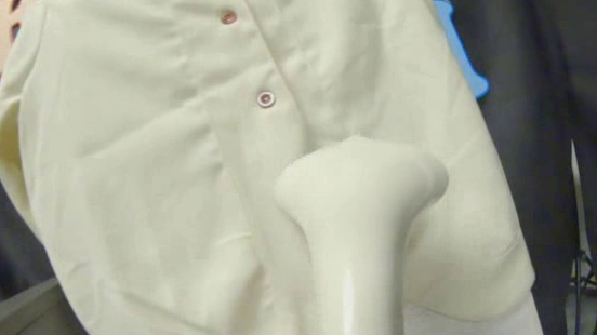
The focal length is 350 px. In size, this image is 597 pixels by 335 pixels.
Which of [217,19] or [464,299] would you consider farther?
[217,19]

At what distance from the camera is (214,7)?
299 mm

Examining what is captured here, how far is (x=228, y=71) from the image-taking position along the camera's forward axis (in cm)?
28.9

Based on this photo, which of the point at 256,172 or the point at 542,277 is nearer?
the point at 256,172

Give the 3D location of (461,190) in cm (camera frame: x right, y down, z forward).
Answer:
(14.1, 2.1, 28.5)

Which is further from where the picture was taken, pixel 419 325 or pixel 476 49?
pixel 476 49

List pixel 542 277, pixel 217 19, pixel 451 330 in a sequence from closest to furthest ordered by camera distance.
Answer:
pixel 451 330
pixel 217 19
pixel 542 277

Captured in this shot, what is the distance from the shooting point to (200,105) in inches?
11.07

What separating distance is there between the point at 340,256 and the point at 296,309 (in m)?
0.15

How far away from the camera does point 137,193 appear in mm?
259

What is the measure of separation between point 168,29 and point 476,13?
2.505 ft

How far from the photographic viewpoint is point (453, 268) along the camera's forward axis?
272 millimetres

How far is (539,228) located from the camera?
28.12 inches

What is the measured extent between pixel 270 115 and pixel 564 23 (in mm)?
903

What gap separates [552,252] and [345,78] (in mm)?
834

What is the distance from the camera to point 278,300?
10.10 inches

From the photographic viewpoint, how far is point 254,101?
0.941ft

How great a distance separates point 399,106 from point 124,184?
242mm

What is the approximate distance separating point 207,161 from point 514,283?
0.30 m

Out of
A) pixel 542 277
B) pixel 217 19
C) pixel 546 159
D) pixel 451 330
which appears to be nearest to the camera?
pixel 451 330

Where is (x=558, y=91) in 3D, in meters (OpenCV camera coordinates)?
(0.642, -0.256, 0.713)

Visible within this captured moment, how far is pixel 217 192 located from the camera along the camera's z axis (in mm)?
268

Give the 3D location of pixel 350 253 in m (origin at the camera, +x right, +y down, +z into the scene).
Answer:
(0.020, 0.038, 0.131)
